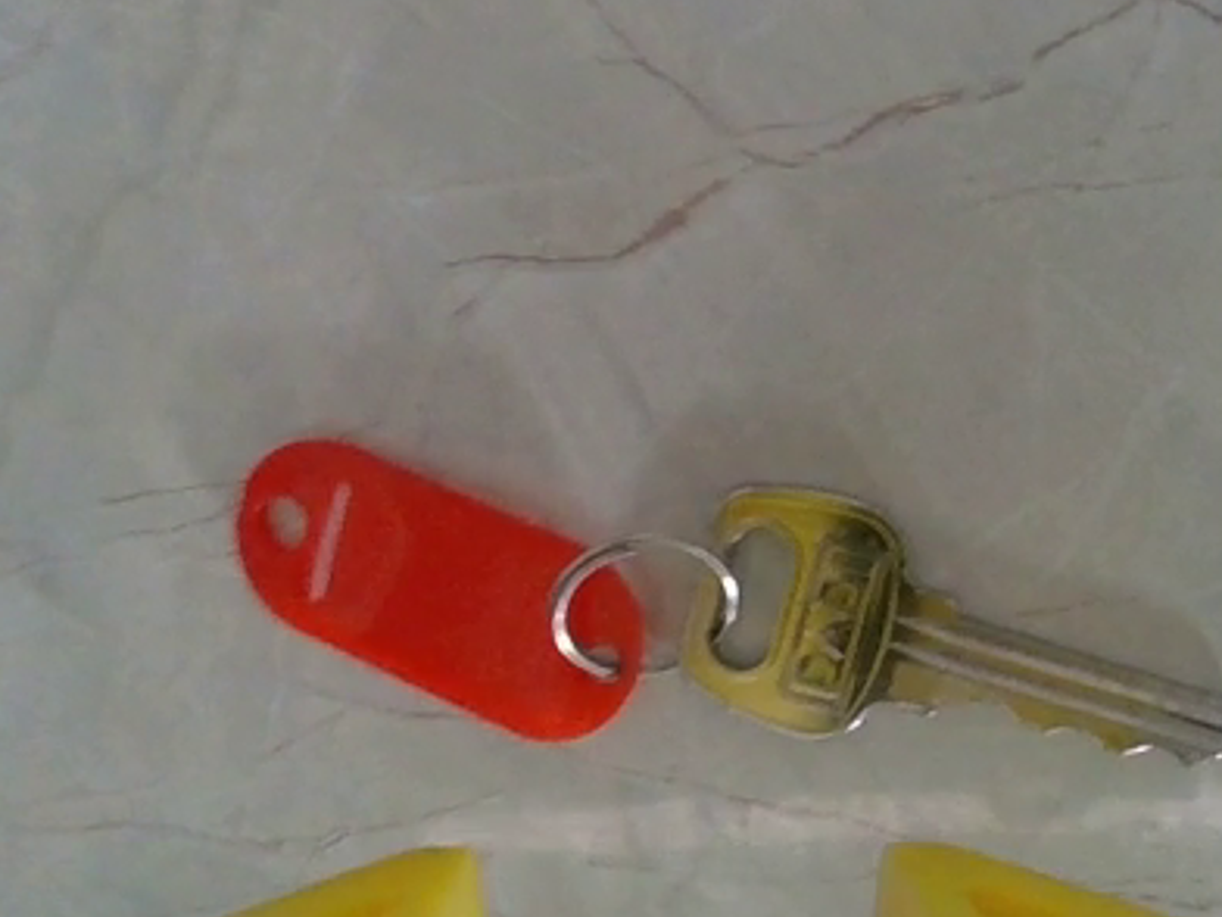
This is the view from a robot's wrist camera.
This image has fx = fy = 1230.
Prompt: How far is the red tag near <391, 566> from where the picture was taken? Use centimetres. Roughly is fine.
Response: 13

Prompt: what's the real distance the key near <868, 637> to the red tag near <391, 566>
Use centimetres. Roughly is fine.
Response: 5

